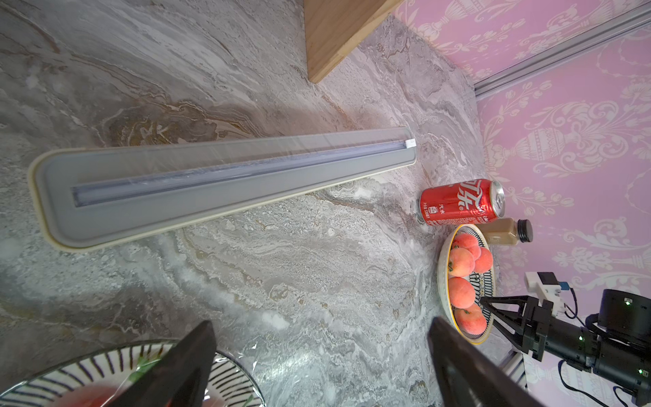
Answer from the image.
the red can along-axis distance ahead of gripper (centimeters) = 26
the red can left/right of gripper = right
